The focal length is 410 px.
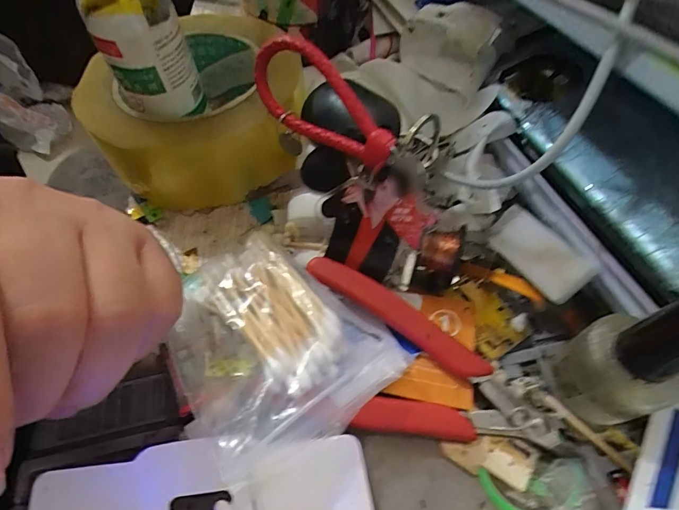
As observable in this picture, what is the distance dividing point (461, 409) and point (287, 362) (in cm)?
7.2

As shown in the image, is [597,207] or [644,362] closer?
[644,362]

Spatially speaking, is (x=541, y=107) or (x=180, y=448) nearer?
(x=180, y=448)

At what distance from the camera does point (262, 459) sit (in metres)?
0.147

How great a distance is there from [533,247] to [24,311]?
0.184m

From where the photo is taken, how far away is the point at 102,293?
11.9 centimetres

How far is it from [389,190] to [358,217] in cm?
2.0

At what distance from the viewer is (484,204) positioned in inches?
8.18

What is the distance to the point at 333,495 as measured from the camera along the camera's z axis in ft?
0.482

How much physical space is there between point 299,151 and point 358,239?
0.066 metres

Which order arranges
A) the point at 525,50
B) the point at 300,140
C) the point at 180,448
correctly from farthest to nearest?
the point at 525,50 > the point at 300,140 > the point at 180,448

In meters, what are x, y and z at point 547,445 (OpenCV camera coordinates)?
(0.079, 0.073, 0.157)

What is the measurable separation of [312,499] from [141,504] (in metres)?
0.060

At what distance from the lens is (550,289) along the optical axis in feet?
0.570

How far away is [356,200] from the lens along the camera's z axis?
0.593ft

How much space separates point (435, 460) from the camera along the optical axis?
0.523 ft

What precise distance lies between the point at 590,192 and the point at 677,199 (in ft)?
0.095

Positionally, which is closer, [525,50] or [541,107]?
[541,107]

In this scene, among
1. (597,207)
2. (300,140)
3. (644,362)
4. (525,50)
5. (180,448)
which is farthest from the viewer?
(525,50)

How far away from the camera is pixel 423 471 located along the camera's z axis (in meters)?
0.158

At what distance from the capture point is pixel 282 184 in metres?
0.213

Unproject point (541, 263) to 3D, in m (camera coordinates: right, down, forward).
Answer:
(0.088, 0.004, 0.178)

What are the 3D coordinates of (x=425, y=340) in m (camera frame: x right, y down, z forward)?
(0.036, 0.036, 0.171)
